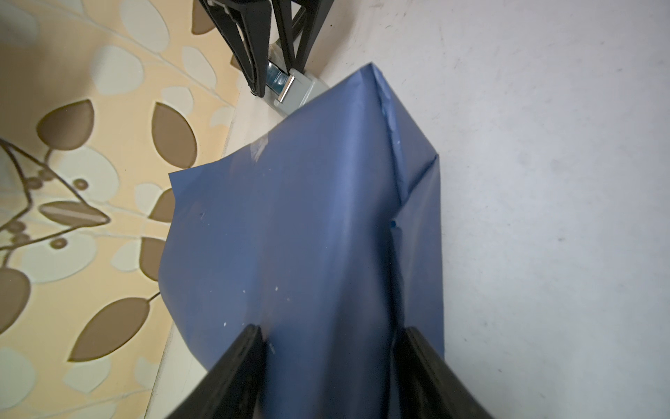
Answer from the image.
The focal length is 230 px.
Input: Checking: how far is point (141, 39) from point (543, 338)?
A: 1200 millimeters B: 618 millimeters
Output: B
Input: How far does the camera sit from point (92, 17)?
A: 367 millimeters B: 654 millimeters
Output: A
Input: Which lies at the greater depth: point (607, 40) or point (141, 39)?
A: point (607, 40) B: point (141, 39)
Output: B
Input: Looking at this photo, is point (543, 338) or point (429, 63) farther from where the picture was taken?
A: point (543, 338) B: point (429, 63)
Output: B
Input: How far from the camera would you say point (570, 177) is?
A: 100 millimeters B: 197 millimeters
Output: A
